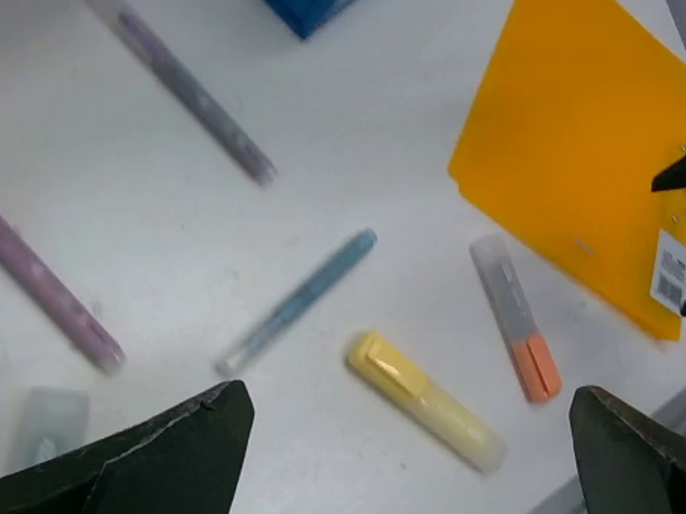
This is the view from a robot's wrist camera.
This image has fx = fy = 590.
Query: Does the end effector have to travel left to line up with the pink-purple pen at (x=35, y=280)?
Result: Yes.
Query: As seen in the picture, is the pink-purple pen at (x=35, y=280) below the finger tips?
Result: No.
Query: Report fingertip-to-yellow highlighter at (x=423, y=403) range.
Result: About 7.6 inches.
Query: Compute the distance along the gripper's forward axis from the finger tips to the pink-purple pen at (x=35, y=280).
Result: About 3.5 inches.
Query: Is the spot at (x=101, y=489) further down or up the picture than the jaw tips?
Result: Down.
